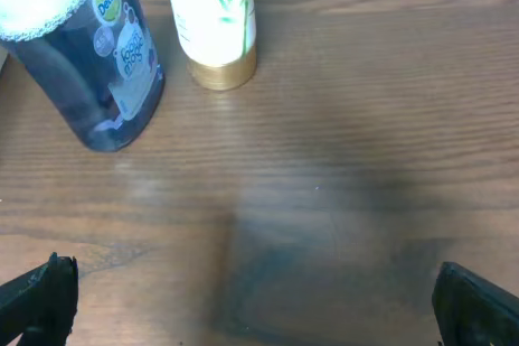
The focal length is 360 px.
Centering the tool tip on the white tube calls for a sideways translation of 2 centimetres to the left.
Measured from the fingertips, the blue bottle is 14 centimetres away.
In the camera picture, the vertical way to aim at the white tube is up.
